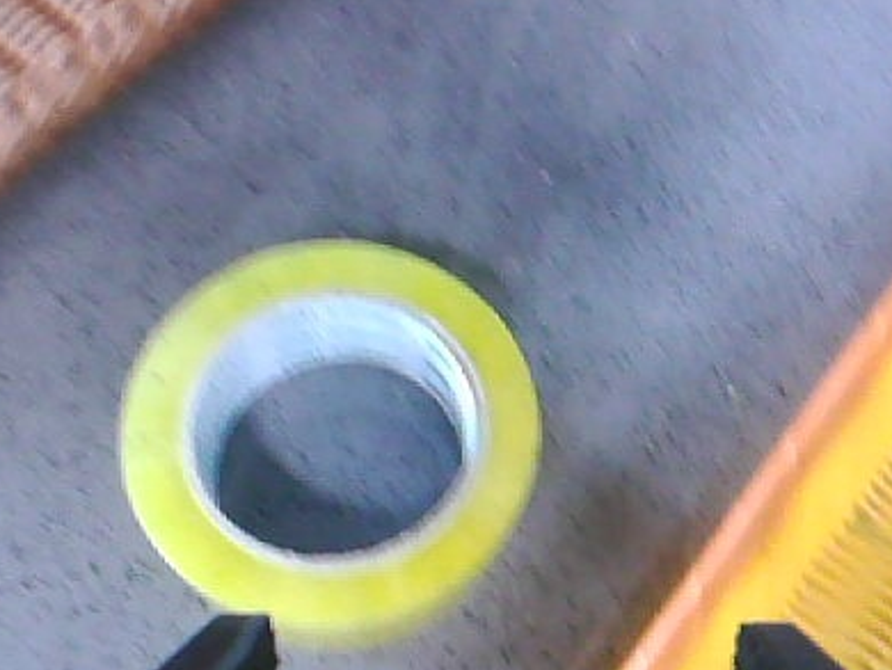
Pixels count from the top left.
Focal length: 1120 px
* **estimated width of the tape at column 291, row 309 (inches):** 4
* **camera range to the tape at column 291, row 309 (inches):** 13
